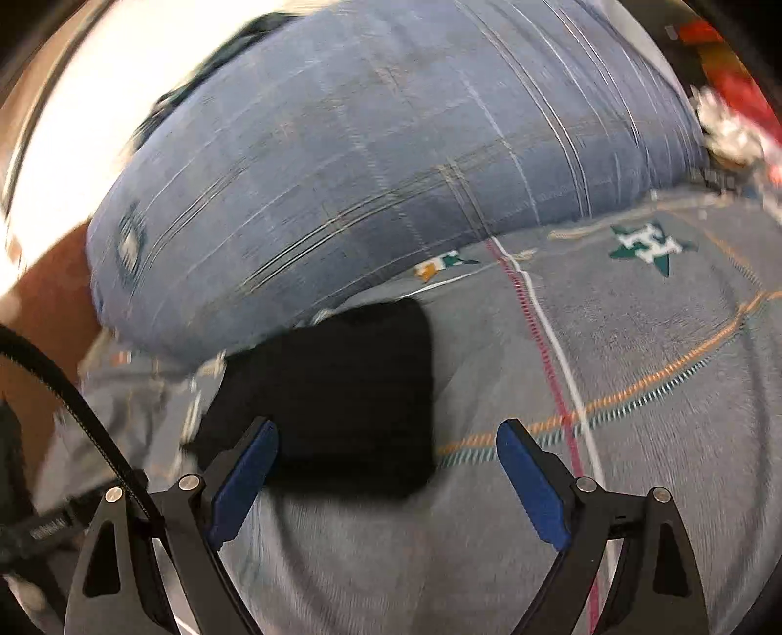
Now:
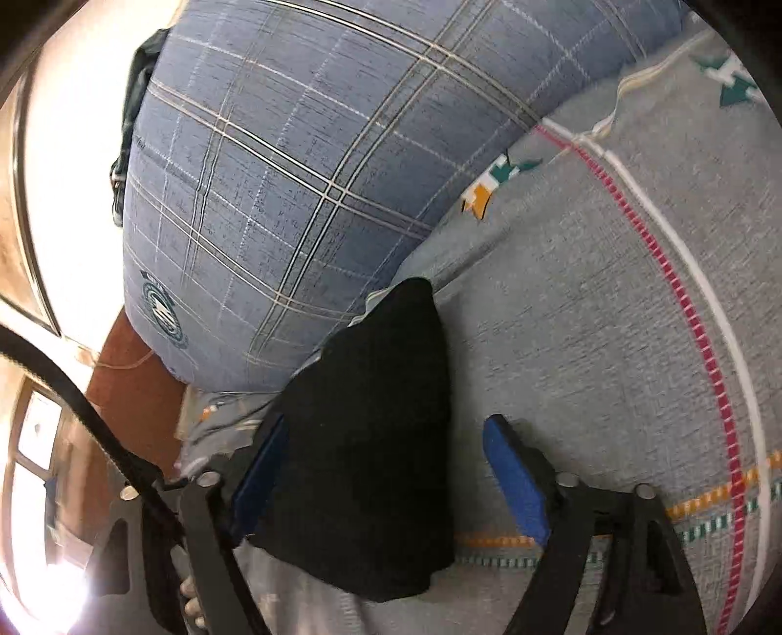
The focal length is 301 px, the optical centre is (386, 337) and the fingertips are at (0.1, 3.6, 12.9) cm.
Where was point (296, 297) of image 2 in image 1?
[260, 289]
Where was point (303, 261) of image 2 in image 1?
[283, 263]
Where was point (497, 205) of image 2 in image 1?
[439, 279]
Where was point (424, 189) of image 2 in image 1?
[393, 252]
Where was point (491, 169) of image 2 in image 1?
[443, 256]
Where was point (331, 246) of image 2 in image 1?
[310, 262]
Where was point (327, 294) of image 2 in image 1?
[284, 297]
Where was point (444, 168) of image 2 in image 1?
[414, 243]
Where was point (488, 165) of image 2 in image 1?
[442, 253]
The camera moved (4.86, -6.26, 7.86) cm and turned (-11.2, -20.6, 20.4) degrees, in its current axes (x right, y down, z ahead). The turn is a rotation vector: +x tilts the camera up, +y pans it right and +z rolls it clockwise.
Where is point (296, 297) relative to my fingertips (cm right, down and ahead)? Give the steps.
Same point in image 1: (260, 289)
Lens distortion: too large to triangulate
Estimated depth ≈ 35.1 cm
Right of the camera ≈ -10.8 cm
Down from the camera ≈ -4.9 cm
From the fingertips = (right, down, depth) - fingertips = (-10.8, -4.9, 35.1) - (0.1, 3.6, 12.9) = (-10.9, -8.5, 22.2) cm
Between the fingers? no
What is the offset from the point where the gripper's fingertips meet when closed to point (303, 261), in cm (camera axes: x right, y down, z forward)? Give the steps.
Same point in image 1: (283, 263)
Lens distortion: too large to triangulate
Estimated depth ≈ 31.2 cm
Right of the camera ≈ -9.0 cm
Down from the camera ≈ -8.3 cm
From the fingertips = (right, down, depth) - fingertips = (-9.0, -8.3, 31.2) - (0.1, 3.6, 12.9) = (-9.1, -11.9, 18.3) cm
Between the fingers? no
